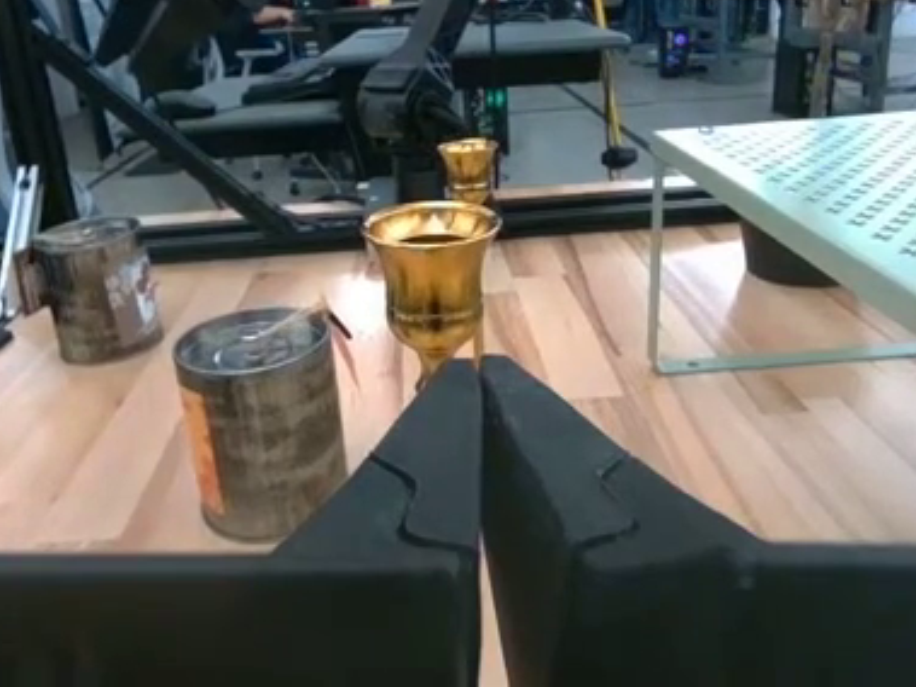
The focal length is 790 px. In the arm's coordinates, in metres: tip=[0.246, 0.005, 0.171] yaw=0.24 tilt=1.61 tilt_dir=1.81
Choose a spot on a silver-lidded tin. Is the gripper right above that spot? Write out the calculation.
Silver-lidded tin: at (254, 356)
Going straight down, the gripper lands: below the picture
Offset right in the picture: about -0.084 m
Offset up in the picture: about 0.221 m
Picture right, in the arm's axes = (cos(yaw), sin(yaw)) = (cos(0.24), sin(0.24)) = (0.971, 0.238)
Picture up, in the arm's axes = (-sin(yaw), cos(yaw)) = (-0.238, 0.971)
Move = offset right * picture right + offset up * picture up = -0.084 * (0.971, 0.238) + 0.221 * (-0.238, 0.971) = (-0.134, 0.195) m
Goal = tip + move = (0.246, 0.005) + (-0.134, 0.195) = (0.112, 0.200) m
Distance to move = sqrt((-0.134)^2 + 0.195^2) = 0.237 m
Lined up (within 0.02 m)? 0.237 >= 0.02, so no
